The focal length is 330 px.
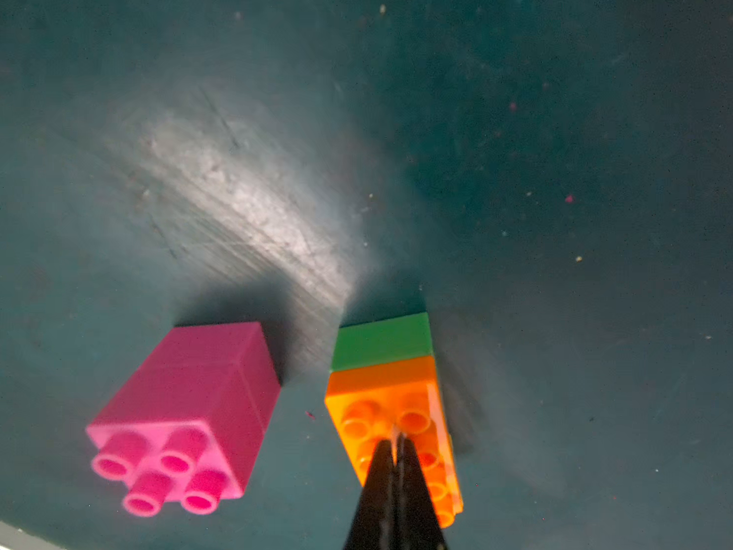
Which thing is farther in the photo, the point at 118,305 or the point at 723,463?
the point at 723,463

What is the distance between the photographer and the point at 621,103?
87mm

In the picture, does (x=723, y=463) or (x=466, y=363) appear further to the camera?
(x=723, y=463)

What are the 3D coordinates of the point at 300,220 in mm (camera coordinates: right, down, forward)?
(-20, -16, 104)

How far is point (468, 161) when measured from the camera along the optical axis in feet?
0.310

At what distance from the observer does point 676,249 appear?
0.105 meters

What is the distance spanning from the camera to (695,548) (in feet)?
0.624

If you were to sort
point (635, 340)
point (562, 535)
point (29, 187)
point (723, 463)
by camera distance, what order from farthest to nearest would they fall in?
1. point (562, 535)
2. point (723, 463)
3. point (635, 340)
4. point (29, 187)

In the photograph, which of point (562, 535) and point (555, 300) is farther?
point (562, 535)

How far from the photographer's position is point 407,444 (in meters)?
0.090

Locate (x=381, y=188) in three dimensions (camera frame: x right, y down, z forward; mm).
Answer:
(5, -24, 99)

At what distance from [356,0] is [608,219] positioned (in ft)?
0.306

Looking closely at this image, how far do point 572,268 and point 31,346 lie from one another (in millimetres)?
197

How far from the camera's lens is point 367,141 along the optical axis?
0.093 meters

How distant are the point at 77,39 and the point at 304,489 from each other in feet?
0.589

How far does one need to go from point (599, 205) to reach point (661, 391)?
0.295ft

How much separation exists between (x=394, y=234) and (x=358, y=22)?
0.053m

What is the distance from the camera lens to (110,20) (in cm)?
8.3

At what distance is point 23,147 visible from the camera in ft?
0.319

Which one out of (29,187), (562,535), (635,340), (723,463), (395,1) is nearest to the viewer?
(395,1)

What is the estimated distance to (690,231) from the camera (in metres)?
0.102

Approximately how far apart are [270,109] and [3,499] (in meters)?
0.232

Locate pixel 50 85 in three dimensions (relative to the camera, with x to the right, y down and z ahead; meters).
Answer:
(-0.082, -0.046, 0.090)
